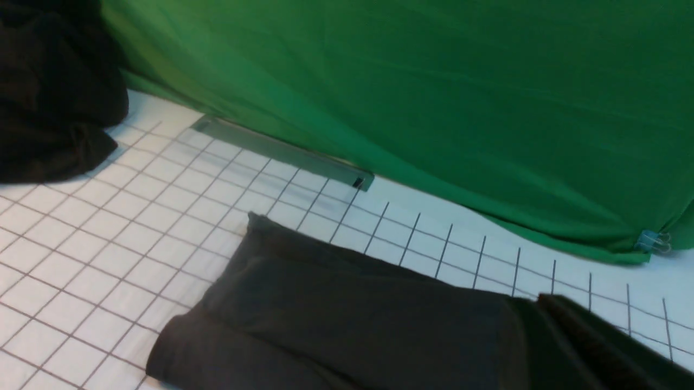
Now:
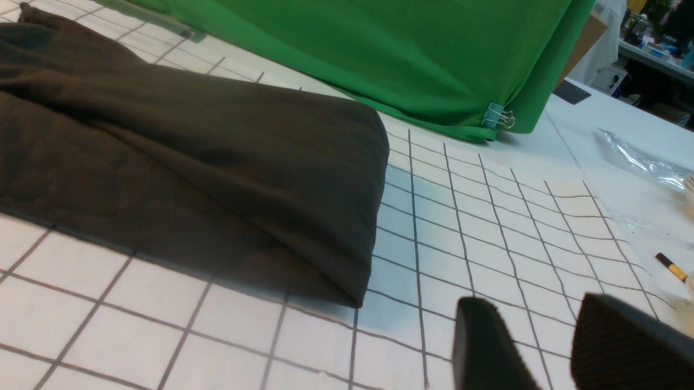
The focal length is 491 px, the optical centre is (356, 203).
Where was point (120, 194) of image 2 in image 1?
out of view
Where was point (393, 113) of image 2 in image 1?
[539, 239]
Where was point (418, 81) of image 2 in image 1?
[565, 210]
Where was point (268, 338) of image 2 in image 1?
out of view
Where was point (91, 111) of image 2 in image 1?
[302, 349]
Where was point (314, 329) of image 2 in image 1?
out of view
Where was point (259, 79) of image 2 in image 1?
[417, 226]
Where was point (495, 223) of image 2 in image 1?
hidden
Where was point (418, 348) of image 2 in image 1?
out of view
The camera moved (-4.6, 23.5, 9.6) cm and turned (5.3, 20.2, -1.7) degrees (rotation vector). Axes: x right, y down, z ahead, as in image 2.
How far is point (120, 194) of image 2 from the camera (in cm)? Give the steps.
In image 1: out of view, so can't triangulate
Depth: about 29.3 cm
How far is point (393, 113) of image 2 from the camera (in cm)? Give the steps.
In image 1: (539, 239)
Lens distortion: small
With the camera's turn undone = (539, 239) rotated by (-5.3, -20.2, 1.7) degrees = (357, 284)
Disparity in y = 284 - 113 = 171 px
Pixels from centre = 284 - 203 = 81 px
Depth = (focal length * move down - pixels from centre * move ahead) / disparity = (491 * 23.5 - 81 * 9.6) / 171 = (11538.5 - 777.6) / 171 = 10760.9 / 171 = 62.9 cm
